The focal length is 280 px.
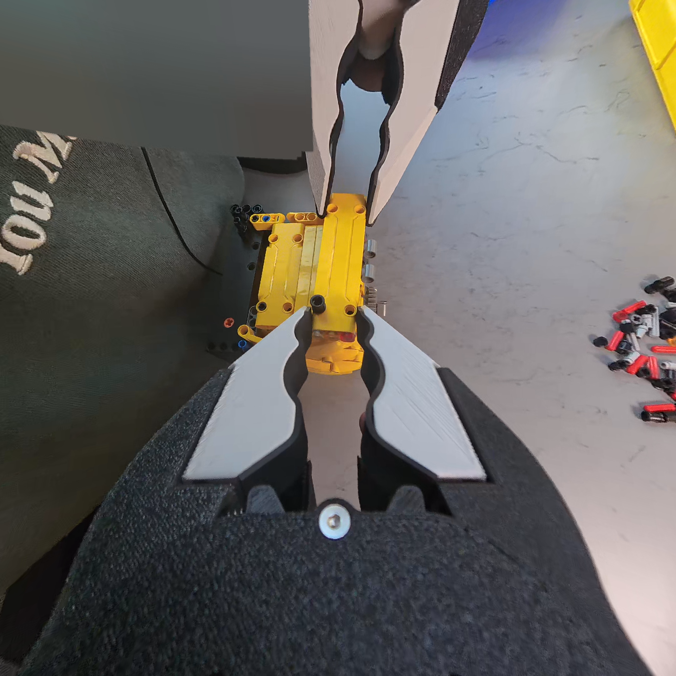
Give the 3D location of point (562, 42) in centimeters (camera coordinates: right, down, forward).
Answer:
(24.2, -31.9, 30.6)

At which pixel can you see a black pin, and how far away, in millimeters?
[318, 302], 147 millimeters

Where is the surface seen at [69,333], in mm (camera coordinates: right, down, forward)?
(-115, -2, 122)

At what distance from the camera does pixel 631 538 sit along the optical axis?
0.571ft

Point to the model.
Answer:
[340,256]

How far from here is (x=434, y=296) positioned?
0.24 m

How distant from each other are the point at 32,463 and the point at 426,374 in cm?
18.3

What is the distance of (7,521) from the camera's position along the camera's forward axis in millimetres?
132

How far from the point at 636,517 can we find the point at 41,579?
475 millimetres

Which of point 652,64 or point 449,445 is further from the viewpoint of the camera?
point 652,64

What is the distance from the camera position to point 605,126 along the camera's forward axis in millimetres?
266

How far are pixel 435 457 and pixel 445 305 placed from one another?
0.628 ft

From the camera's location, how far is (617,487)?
183 millimetres

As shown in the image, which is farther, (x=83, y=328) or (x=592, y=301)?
(x=592, y=301)

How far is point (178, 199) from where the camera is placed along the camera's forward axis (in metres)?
0.17

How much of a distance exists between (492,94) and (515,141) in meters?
0.07

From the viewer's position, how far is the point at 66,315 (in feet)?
0.39

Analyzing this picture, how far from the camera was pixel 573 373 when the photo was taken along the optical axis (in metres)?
0.21

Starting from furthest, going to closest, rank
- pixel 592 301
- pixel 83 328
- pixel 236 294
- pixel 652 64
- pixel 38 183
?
1. pixel 652 64
2. pixel 592 301
3. pixel 236 294
4. pixel 83 328
5. pixel 38 183
